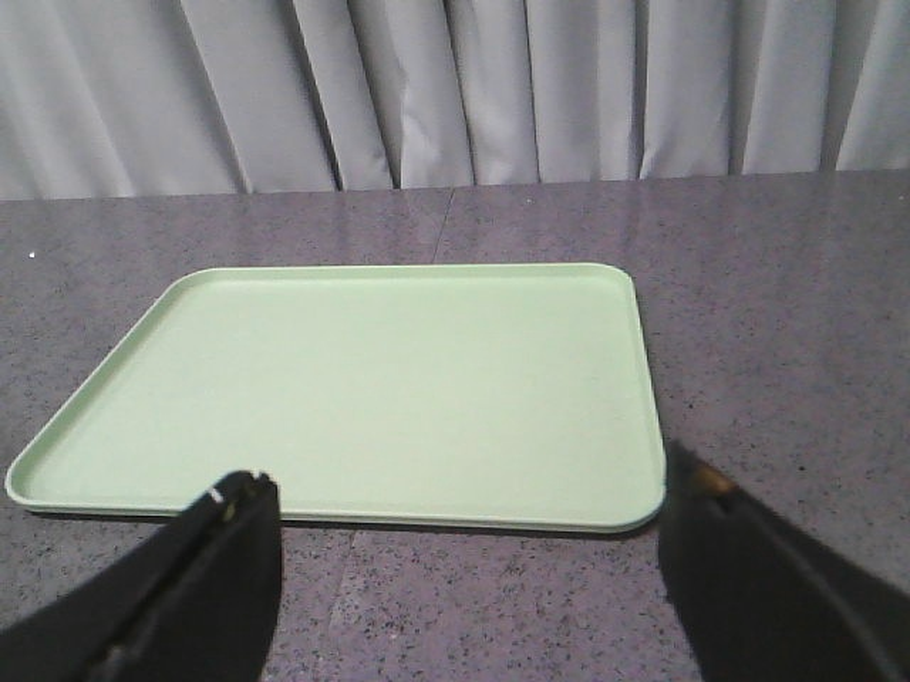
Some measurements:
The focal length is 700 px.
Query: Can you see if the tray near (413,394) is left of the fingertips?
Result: yes
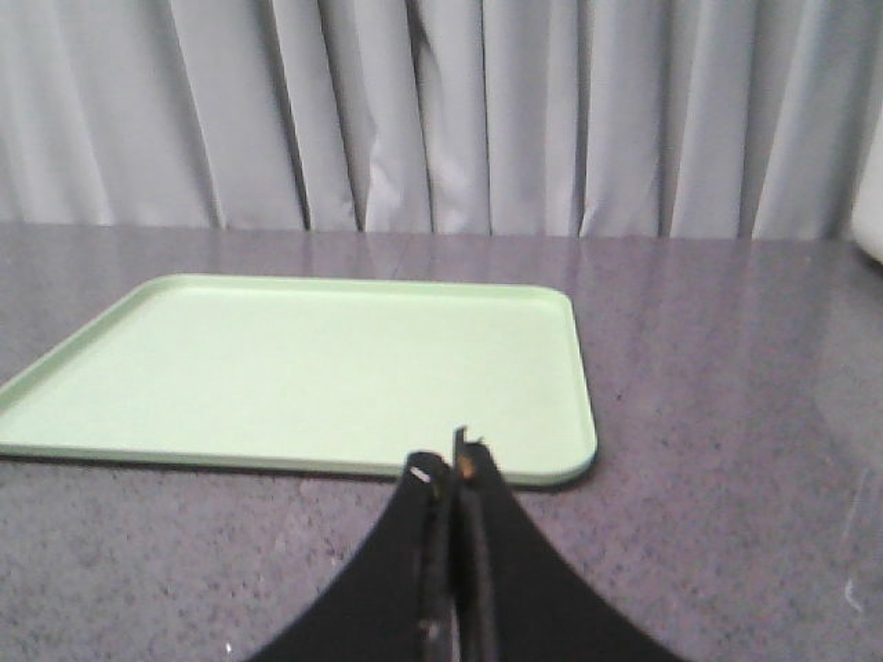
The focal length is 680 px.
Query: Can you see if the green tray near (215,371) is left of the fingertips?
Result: yes
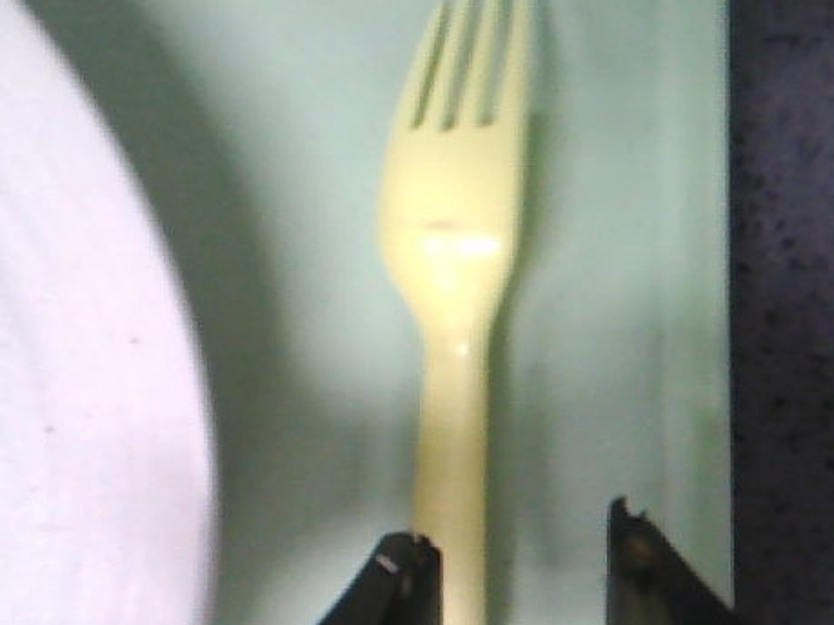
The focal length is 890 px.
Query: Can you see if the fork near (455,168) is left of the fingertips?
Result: yes
